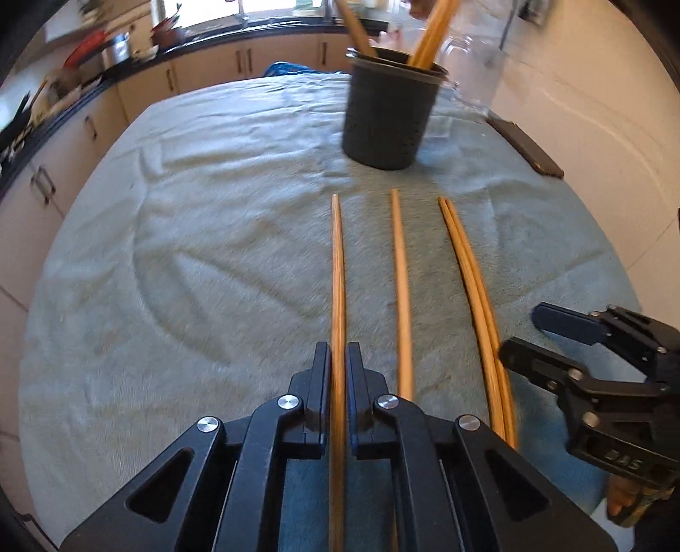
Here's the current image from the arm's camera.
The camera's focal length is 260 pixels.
Input: Work out how far the single chopstick at 401,276 is from the camera's viewpoint.
Output: 0.152 m
Input: Figure out whether the blue-green cloth at 191,263 or the spot at pixel 133,382 is nearer the camera.
Output: the spot at pixel 133,382
Input: Is the spot at pixel 279,95 or the spot at pixel 297,175 the nearer one?
Output: the spot at pixel 297,175
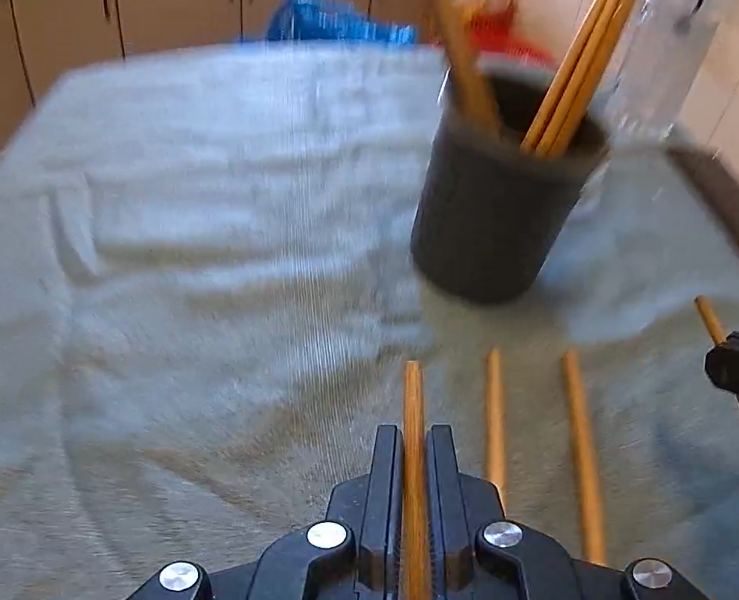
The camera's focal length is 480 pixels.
Input: Work out how far the spot at pixel 43,570 is from the camera's viewpoint.
Output: 0.140 m
Input: Figure out whether the spot at pixel 40,266 or the spot at pixel 86,72 is nearer the camera.
Output: the spot at pixel 40,266
Input: Is the spot at pixel 97,555 or the spot at pixel 370,8 the nearer one?
Output: the spot at pixel 97,555
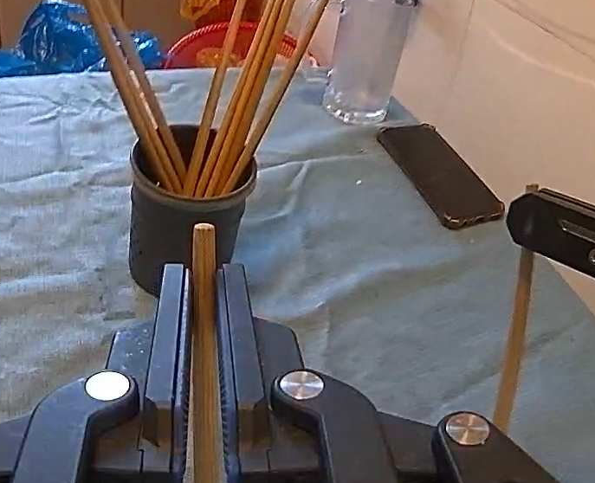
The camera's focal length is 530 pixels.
Input: Work out how far the spot at pixel 29,293 is from the camera's viewpoint.
Output: 0.345 m
Input: Figure out whether the spot at pixel 369,193 or the spot at pixel 187,244 is nearer the camera.
Output: the spot at pixel 187,244
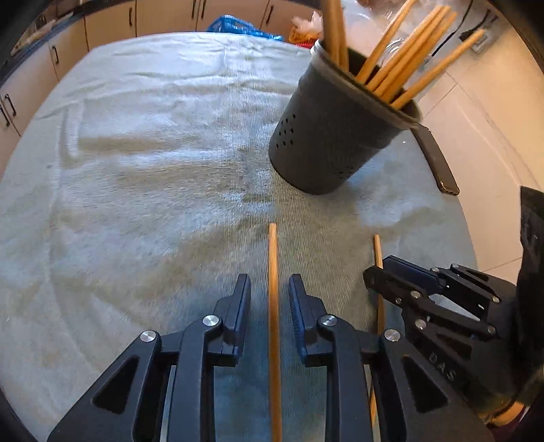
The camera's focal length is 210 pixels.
Input: Work out how far the dark grey perforated utensil holder at 326,135 is from the camera's viewpoint.
Output: 0.114 m
Input: Figure out whether the spot at pixel 139,151 or the dark phone at 438,159 is nearer the camera.
Output: the spot at pixel 139,151
